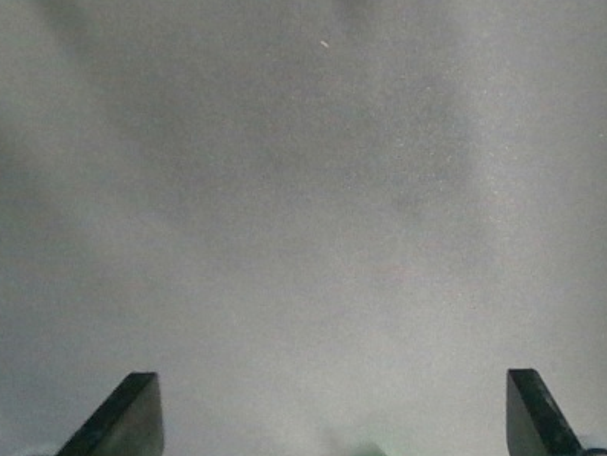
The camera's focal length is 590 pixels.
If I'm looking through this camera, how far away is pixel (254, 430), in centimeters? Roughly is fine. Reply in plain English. From the viewpoint of this photo, pixel (254, 430) is 35 cm away.
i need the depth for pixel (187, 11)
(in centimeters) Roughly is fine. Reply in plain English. From the viewpoint of this photo, pixel (187, 11) is 19 cm away.
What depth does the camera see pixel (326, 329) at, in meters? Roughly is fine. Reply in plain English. Pixel (326, 329) sits 0.29 m from the camera.
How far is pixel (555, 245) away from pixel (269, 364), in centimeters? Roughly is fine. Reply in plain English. The distance of pixel (555, 245) from pixel (269, 364) is about 15 cm.
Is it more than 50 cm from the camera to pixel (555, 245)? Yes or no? No
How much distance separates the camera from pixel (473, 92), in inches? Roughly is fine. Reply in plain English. Looking through the camera, pixel (473, 92) is about 8 in away.
